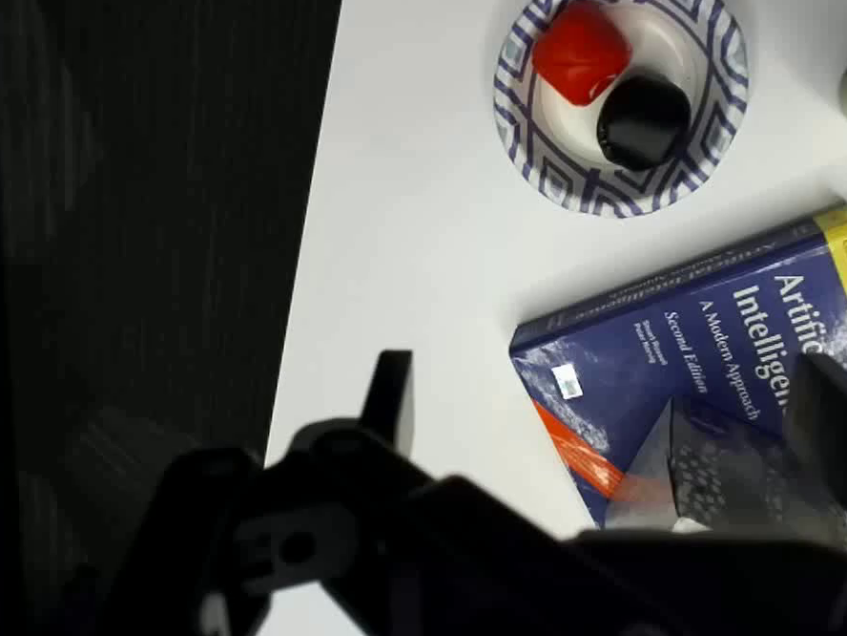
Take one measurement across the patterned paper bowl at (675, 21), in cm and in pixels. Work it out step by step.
Real span: about 14.7 cm
Edges: (510, 32), (730, 142)
Span in pixels = sqrt((730 - 510)^2 + (142 - 32)^2) = 246 px
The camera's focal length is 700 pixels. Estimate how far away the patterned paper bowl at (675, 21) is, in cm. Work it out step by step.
Distance = focal length * real span / span in pixels = 700 * 14.7 / 246 = 41.8 cm
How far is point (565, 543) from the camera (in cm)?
8.7
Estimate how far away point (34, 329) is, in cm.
165.2
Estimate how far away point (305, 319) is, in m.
0.579
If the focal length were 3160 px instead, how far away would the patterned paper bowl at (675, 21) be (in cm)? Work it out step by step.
Distance = focal length * real span / span in pixels = 3160 * 14.7 / 246 = 188.8 cm
